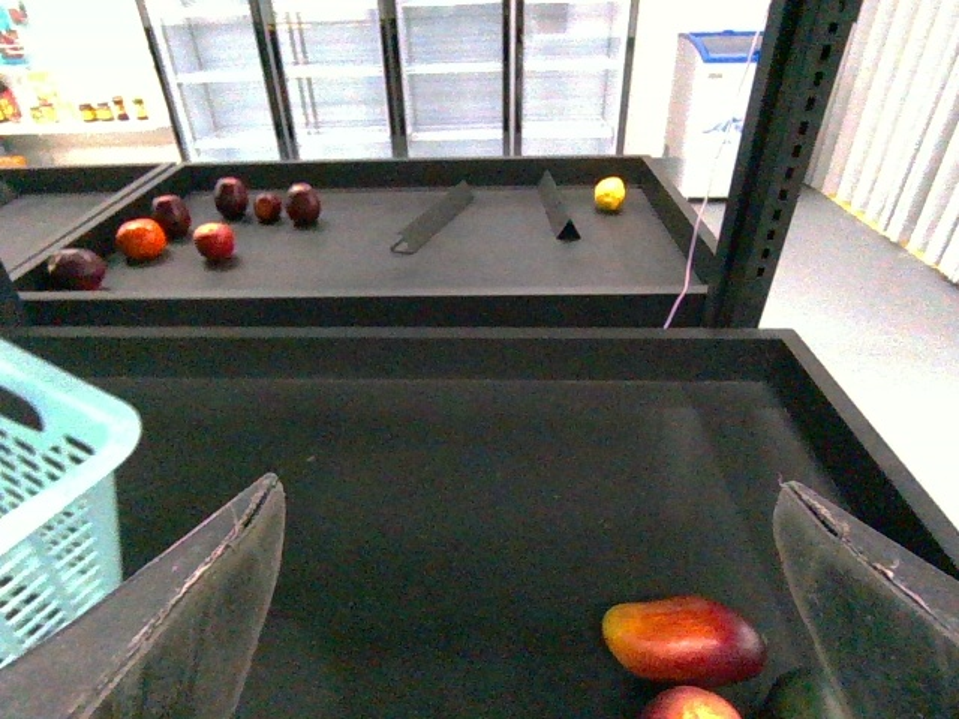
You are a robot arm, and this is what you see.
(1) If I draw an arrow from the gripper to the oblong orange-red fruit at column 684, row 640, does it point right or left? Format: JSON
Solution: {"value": "right"}
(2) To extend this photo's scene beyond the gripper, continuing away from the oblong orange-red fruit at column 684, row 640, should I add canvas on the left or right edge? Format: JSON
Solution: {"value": "left"}
